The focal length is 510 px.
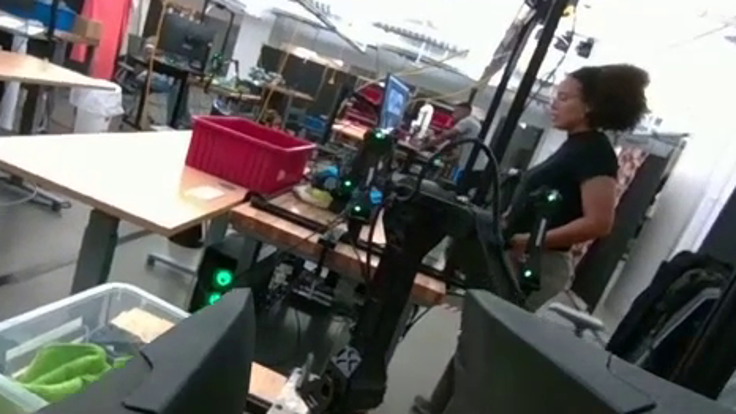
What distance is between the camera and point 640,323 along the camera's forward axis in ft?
7.079

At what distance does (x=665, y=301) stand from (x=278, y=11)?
470.4cm

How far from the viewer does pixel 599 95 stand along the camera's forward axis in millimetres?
1998

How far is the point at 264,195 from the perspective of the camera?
206.8 centimetres

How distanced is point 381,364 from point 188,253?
3111 mm

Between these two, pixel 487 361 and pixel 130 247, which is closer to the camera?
pixel 487 361

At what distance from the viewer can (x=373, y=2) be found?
5.455 m

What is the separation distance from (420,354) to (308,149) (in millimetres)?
1556

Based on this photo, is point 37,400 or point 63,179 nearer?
point 37,400

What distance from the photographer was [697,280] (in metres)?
2.086

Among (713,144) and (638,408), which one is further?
(713,144)

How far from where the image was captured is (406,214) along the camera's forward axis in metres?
0.610

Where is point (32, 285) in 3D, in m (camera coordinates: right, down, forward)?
(-1.709, 0.397, 2.424)

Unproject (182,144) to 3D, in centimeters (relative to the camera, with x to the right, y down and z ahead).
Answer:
(-97.5, -32.7, 261.4)

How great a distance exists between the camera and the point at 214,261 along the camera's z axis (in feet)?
7.546

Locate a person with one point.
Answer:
[570,190]

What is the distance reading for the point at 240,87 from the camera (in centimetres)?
539.5

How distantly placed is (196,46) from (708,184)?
4985 mm
